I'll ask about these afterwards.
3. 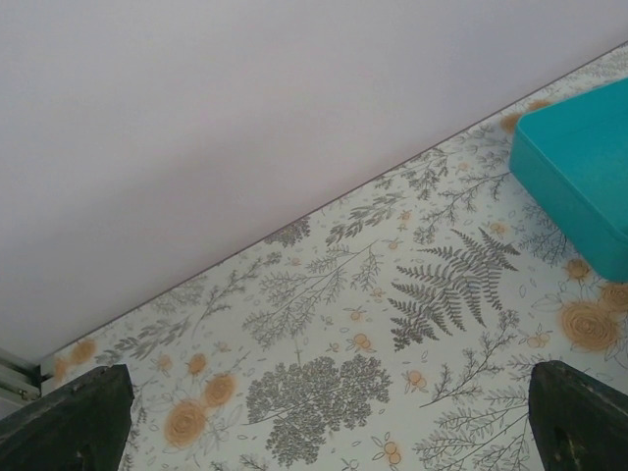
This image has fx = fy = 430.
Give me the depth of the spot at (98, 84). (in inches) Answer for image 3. Approximately 12.8 inches.
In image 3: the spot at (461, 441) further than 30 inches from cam no
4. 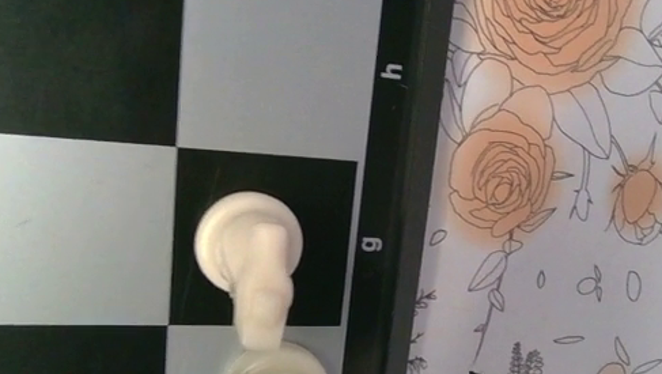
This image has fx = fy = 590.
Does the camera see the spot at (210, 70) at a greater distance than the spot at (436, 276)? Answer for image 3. no
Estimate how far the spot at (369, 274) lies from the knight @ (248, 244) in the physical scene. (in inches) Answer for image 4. About 1.3 inches.
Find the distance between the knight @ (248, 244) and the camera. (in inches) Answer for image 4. Roughly 3.3 inches from the viewpoint.
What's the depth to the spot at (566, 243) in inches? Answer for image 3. That's 15.8 inches.
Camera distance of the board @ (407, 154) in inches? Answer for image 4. I'd estimate 4.2 inches.
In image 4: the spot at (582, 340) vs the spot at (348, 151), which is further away I'd go with the spot at (582, 340).
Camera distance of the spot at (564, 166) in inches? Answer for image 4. Looks like 5.3 inches.
